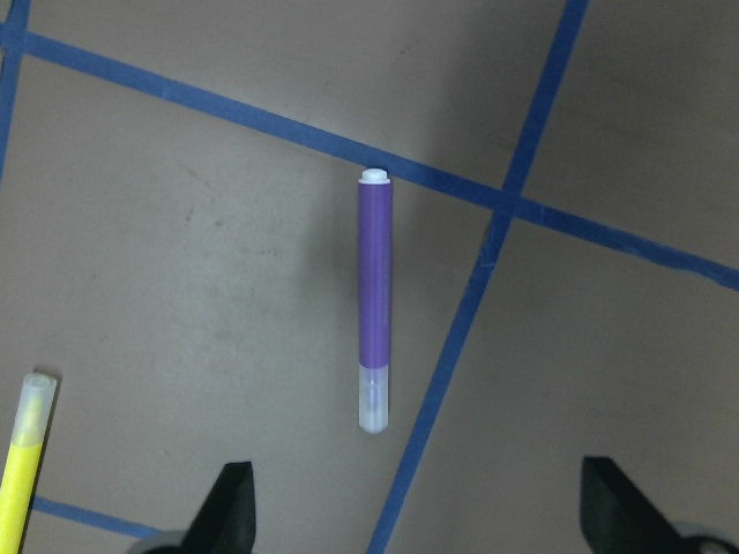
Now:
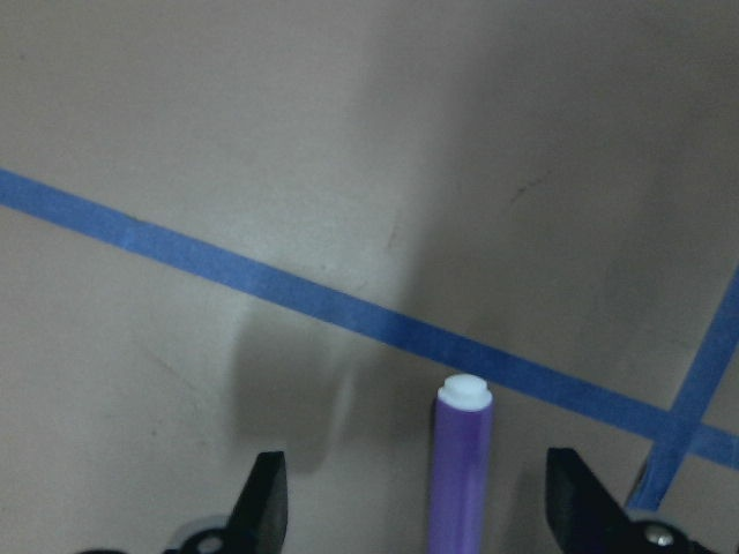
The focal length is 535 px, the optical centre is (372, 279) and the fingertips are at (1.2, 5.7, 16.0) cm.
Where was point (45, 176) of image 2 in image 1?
[113, 52]
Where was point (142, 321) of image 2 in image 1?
[177, 145]
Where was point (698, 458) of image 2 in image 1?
[519, 220]
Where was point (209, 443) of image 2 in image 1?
[223, 222]
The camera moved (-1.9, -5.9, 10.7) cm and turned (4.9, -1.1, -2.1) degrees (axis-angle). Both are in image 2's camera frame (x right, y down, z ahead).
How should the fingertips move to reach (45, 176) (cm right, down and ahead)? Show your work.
In image 1: (113, 52)
Lens distortion: small
Corrected for the turn = (113, 52) rotated by (-4.9, 1.1, 2.1) degrees = (141, 97)
Parallax in x = 141 - 45 = 96 px
Pixels from centre = 141 - 372 = -231 px
Depth = (focal length * move right - pixels from centre * move ahead) / parallax = (535 * (-1.9) - (-231) * 10.7) / 96 = (-1016.5 - (-2471.7)) / 96 = 1455.2 / 96 = 15.2 cm
Right of the camera = (x - centre x) * depth / focal length = (45 - 372) * 15.2 / 535 = -9.3 cm
Down from the camera = (y - centre y) * depth / focal length = (176 - 279) * 15.2 / 535 = -2.9 cm
From the fingertips = (right, down, depth) - fingertips = (-9.3, -2.9, 15.2) - (1.2, 5.7, 16.0) = (-10.5, -8.6, -0.8) cm
Between the fingers? no
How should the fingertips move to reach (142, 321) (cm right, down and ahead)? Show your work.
In image 1: (177, 145)
Lens distortion: small
Corrected for the turn = (177, 145) rotated by (-4.9, 1.1, 2.1) degrees = (196, 187)
Parallax in y = 187 - 321 = -134 px
Pixels from centre = 187 - 279 = -92 px
Depth = (focal length * move down - pixels from centre * move ahead) / parallax = (535 * (-5.9) - (-92) * 10.7) / (-134) = (-3156.5 - (-984.4)) / (-134) = -2172.1 / (-134) = 16.2 cm
Right of the camera = (x - centre x) * depth / focal length = (142 - 372) * 16.2 / 535 = -7.0 cm
Down from the camera = (y - centre y) * depth / focal length = (321 - 279) * 16.2 / 535 = 1.3 cm
From the fingertips = (right, down, depth) - fingertips = (-7.0, 1.3, 16.2) - (1.2, 5.7, 16.0) = (-8.2, -4.4, 0.2) cm
Between the fingers? no
